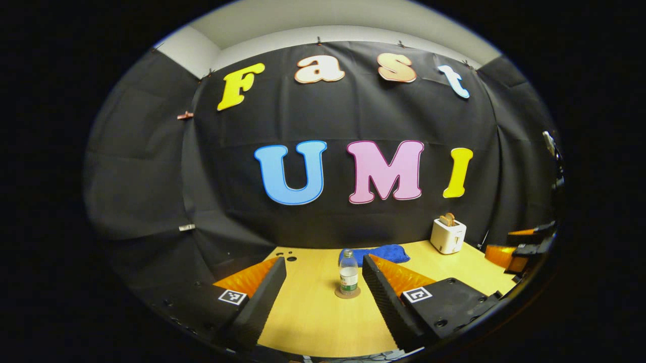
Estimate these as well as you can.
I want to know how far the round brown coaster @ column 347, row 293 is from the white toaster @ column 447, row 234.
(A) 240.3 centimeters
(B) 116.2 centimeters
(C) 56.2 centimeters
C
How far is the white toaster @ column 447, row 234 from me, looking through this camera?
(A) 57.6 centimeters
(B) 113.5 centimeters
A
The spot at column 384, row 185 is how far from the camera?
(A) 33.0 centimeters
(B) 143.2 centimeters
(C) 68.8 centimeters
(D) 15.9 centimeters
C
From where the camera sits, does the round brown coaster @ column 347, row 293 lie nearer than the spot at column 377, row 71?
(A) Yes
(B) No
A
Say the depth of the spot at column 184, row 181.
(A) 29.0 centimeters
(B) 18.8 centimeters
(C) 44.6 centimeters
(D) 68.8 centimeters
D
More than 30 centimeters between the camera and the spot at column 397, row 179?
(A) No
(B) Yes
B
